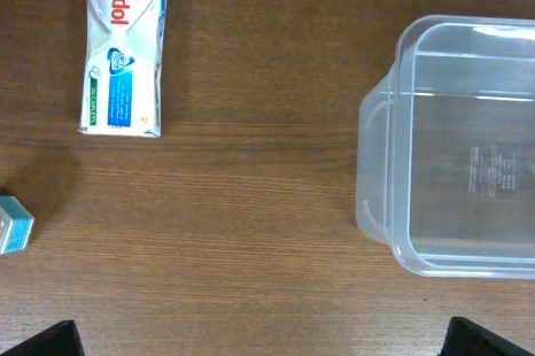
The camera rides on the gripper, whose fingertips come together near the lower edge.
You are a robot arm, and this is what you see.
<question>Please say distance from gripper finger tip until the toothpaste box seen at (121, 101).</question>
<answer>About 200mm</answer>
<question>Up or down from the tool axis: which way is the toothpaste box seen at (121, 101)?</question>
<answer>Up</answer>
